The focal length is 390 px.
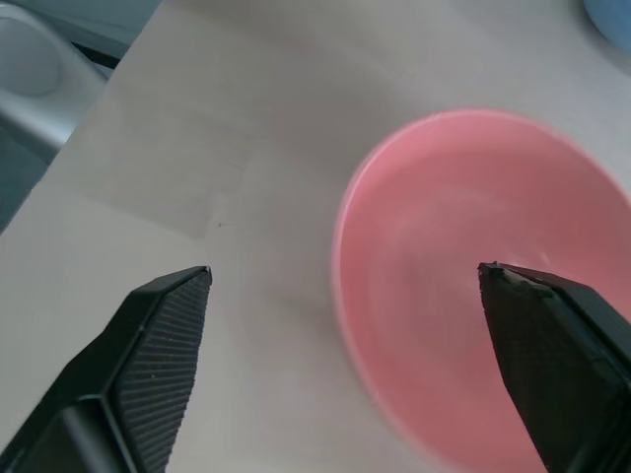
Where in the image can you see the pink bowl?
(462, 267)

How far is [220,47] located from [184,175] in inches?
2.74

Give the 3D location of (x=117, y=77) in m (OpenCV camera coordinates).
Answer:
(-0.088, -0.073, 0.173)

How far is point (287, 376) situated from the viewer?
14.2cm

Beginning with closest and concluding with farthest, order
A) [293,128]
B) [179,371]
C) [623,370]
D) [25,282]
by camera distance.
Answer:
[623,370], [179,371], [25,282], [293,128]

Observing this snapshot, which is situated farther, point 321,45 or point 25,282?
point 321,45

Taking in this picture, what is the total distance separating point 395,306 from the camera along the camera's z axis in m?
0.158

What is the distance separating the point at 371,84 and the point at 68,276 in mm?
164

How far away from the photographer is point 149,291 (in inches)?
3.02

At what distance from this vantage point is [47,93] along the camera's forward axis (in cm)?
33.6

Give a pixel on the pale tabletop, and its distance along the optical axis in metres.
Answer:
[197,127], 0.174 metres

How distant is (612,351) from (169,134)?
0.169 m

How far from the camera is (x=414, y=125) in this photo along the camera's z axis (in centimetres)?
14.1

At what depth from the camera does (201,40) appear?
0.610 ft

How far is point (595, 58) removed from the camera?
0.243 metres

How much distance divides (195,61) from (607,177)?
18.4 cm

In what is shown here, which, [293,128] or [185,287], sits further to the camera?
[293,128]

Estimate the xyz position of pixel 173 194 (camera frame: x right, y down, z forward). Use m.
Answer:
(-0.059, -0.018, 0.164)

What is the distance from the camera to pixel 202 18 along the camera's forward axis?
7.44 inches
